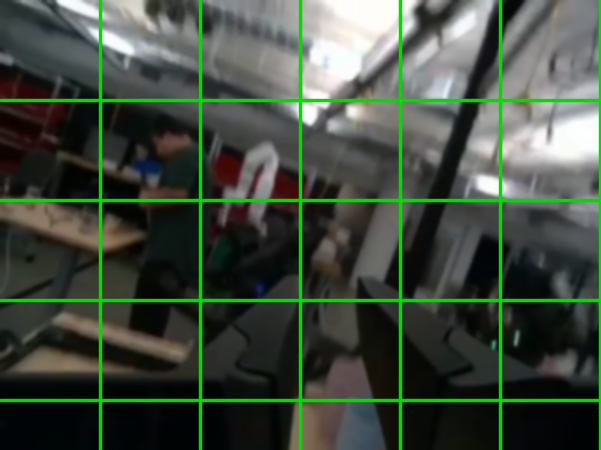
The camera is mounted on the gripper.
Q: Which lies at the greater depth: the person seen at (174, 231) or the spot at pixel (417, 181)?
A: the spot at pixel (417, 181)
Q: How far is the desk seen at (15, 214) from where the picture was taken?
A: 2.05 metres
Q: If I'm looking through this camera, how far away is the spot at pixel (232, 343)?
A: 0.07 metres
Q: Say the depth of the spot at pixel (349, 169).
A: 5.01 metres
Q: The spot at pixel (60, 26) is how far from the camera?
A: 4.33 metres
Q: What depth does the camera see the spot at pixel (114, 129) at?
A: 4.44 metres
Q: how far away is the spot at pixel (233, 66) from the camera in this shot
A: 4.19 metres
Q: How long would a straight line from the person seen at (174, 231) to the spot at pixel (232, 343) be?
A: 1.94 metres
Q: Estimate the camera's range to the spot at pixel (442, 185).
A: 0.89 metres
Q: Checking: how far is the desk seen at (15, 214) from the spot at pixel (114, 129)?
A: 2.66 metres
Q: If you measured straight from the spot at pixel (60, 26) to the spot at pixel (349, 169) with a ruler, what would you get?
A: 3.56 metres
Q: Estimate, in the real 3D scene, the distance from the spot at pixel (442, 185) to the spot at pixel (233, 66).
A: 3.78 metres
